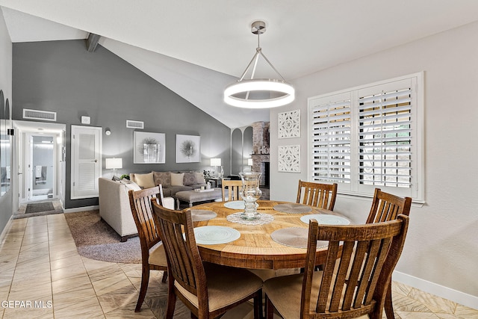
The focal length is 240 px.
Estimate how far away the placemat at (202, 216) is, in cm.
189.4
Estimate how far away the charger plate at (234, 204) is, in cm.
230.3
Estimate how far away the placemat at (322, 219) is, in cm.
177.5
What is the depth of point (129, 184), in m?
3.77
